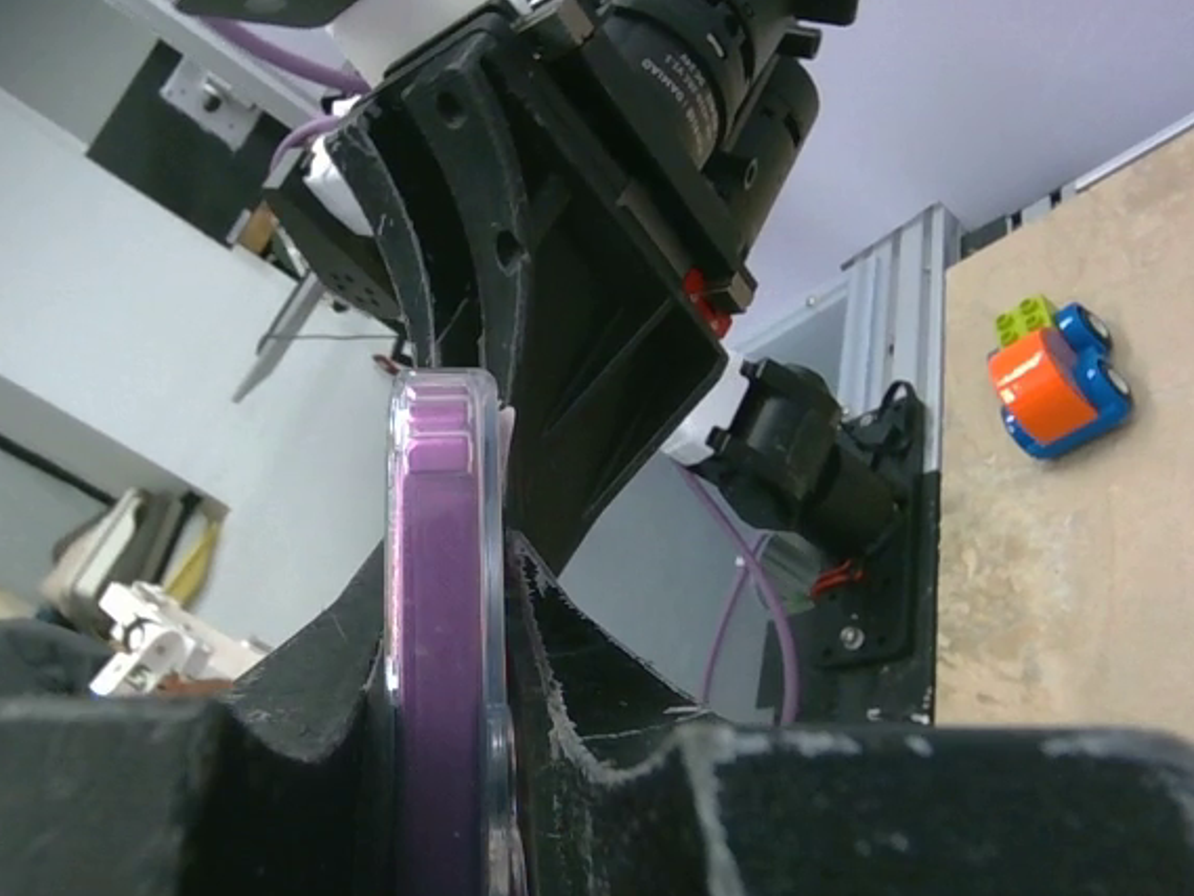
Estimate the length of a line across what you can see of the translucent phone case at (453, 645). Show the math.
Real size ≈ 1.1 cm
Opposite edges: (384, 648), (501, 644)
Size in pixels = √((501 - 384)² + (648 - 644)²) = 117 px
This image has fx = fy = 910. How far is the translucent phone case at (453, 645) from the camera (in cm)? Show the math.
Distance from the camera = focal length × real size / size in pixels = 910 × 1.1 / 117 = 8.6 cm
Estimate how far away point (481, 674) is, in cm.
8.2
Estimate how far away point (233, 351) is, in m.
2.97
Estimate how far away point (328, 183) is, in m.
0.45
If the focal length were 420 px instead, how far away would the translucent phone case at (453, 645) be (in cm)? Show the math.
Distance from the camera = focal length × real size / size in pixels = 420 × 1.1 / 117 = 3.9 cm
